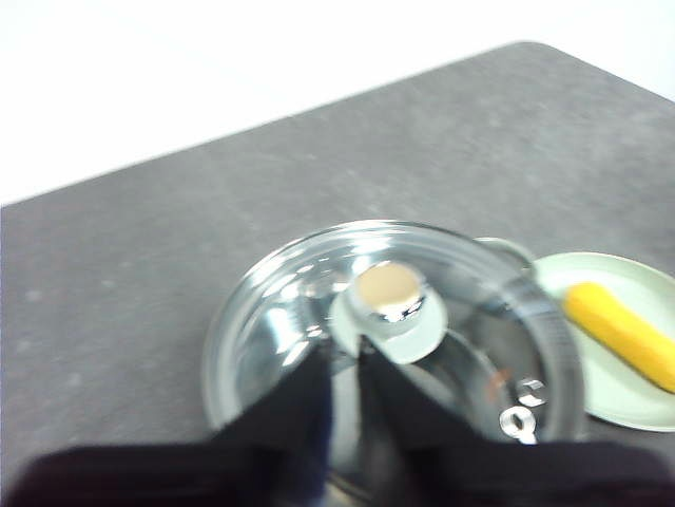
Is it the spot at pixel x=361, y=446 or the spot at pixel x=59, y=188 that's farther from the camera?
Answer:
the spot at pixel x=59, y=188
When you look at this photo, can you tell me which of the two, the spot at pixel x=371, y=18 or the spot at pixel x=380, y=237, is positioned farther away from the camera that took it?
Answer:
the spot at pixel x=371, y=18
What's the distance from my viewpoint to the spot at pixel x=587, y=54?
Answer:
1001 mm
